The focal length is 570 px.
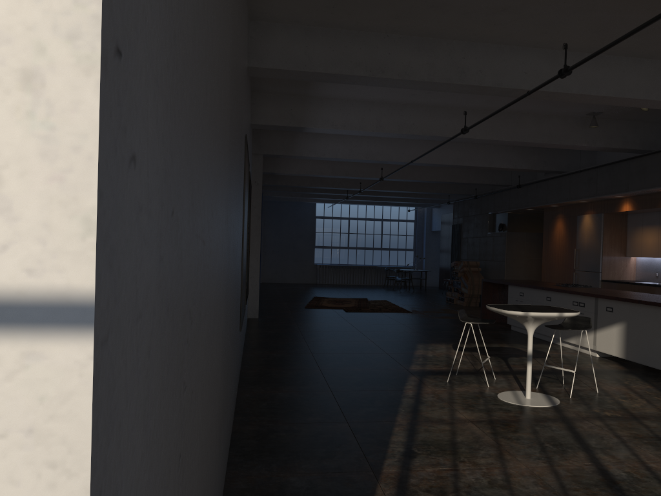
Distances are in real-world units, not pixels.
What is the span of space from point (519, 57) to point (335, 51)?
220 cm

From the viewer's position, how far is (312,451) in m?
4.20

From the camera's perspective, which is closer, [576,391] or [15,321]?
[15,321]

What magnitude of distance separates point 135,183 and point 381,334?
9.63 meters

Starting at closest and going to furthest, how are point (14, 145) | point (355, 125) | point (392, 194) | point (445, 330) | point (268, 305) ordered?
1. point (14, 145)
2. point (355, 125)
3. point (445, 330)
4. point (268, 305)
5. point (392, 194)

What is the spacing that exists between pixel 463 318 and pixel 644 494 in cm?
336

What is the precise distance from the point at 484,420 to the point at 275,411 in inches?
74.1

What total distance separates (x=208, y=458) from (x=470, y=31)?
5617 mm

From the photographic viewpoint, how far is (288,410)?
526 centimetres

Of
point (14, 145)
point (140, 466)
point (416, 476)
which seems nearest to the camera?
point (14, 145)

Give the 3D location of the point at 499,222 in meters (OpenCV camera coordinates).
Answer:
(4.11, -1.08, 16.28)

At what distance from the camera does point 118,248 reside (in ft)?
2.24

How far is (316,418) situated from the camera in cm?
504

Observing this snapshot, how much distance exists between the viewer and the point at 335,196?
71.8 ft

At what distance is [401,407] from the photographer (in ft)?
18.0

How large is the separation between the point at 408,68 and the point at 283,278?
19222 millimetres

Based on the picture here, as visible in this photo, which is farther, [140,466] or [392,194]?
[392,194]

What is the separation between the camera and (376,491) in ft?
11.6

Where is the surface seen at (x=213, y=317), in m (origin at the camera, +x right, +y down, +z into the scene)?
(-0.56, 0.22, 2.25)

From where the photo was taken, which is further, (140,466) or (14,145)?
(140,466)

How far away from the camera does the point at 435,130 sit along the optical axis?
31.6ft

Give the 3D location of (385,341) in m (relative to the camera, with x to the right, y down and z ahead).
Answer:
(0.52, 1.35, 9.52)

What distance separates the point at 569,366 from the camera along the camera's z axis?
7.81 m
